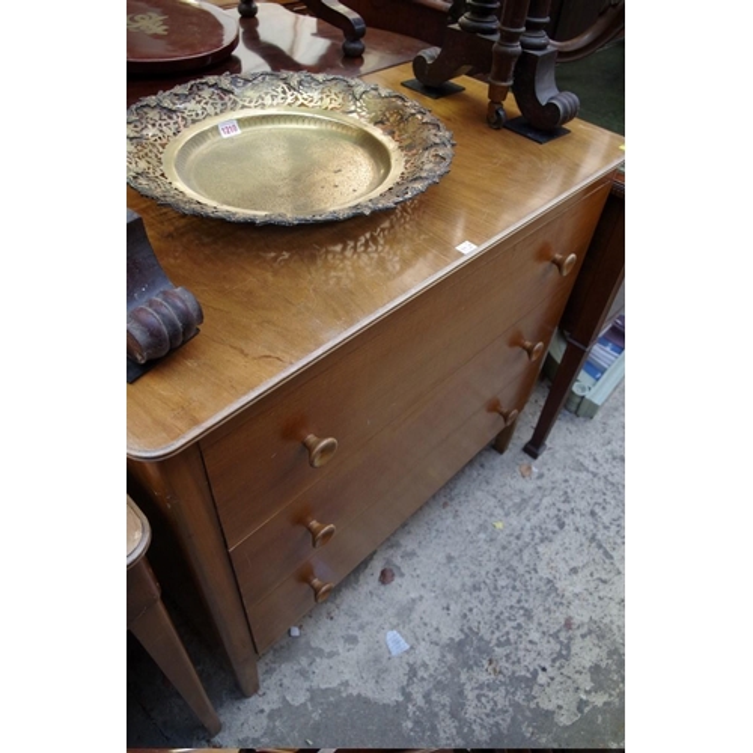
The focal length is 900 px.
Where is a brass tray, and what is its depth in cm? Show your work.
Pixel: (283, 148)
Opposite edges: (127, 145), (452, 148)
Span in the image = sqrt((452 - 127)**2 + (148 - 145)**2) = 325 px
True span ~ 38.0 cm
Depth = focal length * true span / span in the image = 900 * 38.0 / 325 = 105.2 cm
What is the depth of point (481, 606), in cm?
144.4
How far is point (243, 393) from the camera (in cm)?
80.6
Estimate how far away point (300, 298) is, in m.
0.89
